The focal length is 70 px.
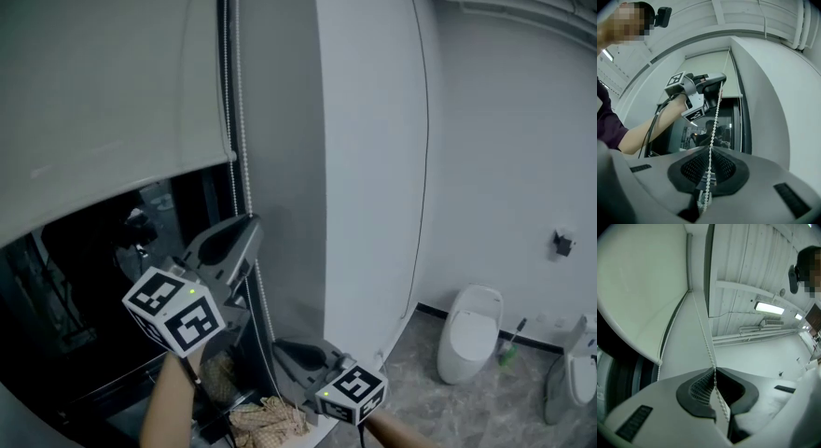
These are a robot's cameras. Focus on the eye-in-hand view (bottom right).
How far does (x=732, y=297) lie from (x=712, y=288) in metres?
0.586

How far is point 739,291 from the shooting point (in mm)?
1197

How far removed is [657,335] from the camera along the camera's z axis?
244mm

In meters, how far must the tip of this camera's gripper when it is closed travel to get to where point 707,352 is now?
0.168

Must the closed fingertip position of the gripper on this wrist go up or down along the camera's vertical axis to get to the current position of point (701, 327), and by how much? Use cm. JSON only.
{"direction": "up", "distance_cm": 10.1}

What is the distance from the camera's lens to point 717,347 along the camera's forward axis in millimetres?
2076

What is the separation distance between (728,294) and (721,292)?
14.8cm

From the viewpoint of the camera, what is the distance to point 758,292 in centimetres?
99.3

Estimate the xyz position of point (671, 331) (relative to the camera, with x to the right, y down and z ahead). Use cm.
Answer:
(-21.4, -2.6, 35.5)

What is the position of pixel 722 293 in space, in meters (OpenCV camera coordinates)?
(0.276, -0.894, 1.231)

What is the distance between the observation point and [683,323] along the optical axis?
39.7 centimetres

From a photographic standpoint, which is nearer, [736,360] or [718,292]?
[718,292]

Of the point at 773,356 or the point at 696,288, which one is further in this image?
the point at 773,356

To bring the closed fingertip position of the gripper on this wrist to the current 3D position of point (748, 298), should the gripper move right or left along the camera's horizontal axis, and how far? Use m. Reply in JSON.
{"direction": "right", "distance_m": 0.932}

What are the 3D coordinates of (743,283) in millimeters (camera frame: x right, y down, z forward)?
(677, -1094, 1045)

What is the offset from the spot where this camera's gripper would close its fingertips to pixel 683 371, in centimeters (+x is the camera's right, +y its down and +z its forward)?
(-11.6, 7.9, 11.9)

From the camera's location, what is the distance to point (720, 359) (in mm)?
1897

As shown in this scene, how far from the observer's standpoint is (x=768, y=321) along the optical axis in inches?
66.26

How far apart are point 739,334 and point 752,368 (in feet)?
3.842

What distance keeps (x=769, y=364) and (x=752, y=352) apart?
0.829 m

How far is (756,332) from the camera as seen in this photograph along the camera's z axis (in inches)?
72.06

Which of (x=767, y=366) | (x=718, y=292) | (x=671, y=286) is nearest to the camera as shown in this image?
(x=671, y=286)

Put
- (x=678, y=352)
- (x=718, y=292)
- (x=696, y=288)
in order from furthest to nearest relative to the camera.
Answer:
(x=718, y=292)
(x=696, y=288)
(x=678, y=352)

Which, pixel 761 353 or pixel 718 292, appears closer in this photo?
pixel 718 292

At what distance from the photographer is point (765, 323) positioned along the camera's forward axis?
171.3 cm

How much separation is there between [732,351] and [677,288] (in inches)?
80.82

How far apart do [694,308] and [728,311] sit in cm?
130.2
